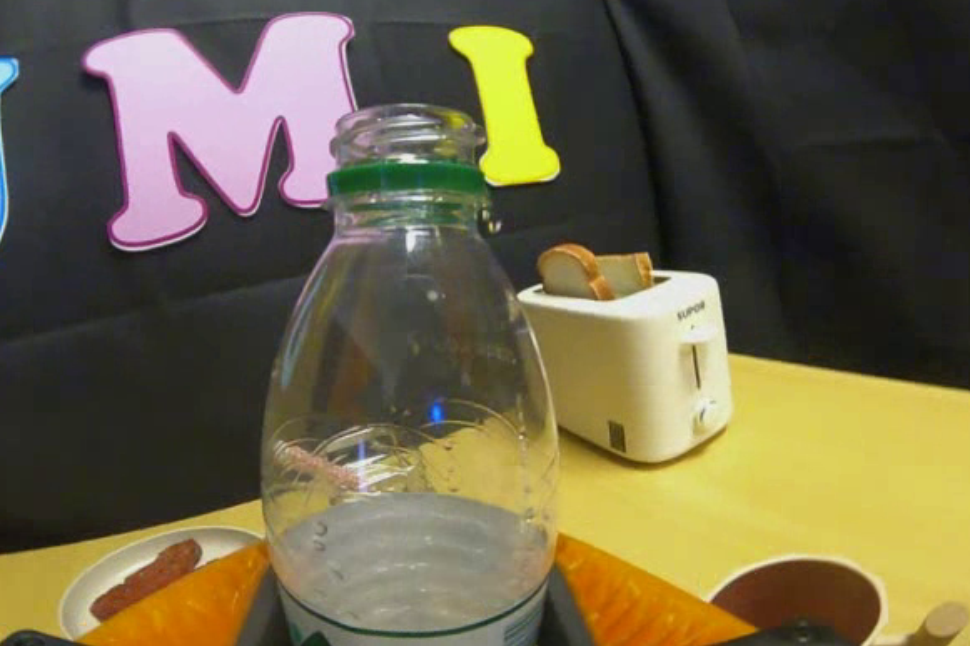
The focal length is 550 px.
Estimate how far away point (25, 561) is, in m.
0.395
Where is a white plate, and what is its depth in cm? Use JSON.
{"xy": [217, 540], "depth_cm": 41.3}
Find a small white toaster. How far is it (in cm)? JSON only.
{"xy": [633, 348], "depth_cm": 39.8}
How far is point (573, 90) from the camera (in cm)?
82.4
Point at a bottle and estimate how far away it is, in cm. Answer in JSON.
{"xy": [411, 419], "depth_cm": 9.1}
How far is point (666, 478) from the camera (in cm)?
39.9
